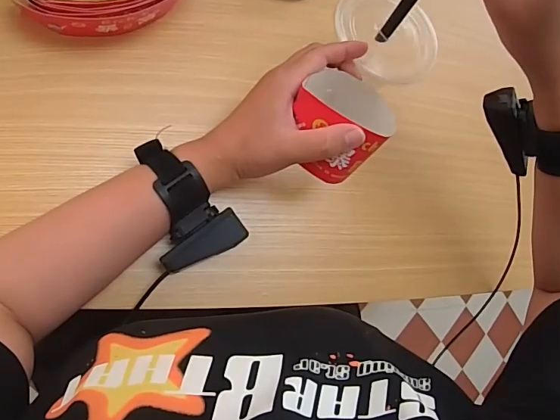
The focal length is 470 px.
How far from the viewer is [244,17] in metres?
0.43

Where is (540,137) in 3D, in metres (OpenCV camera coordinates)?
(0.200, -0.054, 0.310)

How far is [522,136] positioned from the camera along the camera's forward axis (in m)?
0.33

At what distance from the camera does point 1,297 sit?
0.27 metres

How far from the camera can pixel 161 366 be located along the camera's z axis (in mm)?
245

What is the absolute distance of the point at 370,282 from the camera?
18.37 inches

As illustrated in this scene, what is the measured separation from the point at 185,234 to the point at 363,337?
0.16 metres

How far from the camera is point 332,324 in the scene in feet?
1.04

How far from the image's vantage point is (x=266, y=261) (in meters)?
0.41

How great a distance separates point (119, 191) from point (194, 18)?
200 mm

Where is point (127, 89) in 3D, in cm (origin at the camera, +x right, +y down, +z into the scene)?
(-13.3, -11.0, 39.5)

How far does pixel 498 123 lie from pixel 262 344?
0.830 ft

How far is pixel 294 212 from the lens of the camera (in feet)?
1.41

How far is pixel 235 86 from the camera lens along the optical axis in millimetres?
429

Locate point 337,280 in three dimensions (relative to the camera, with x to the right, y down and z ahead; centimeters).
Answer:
(5.6, 6.7, 44.3)
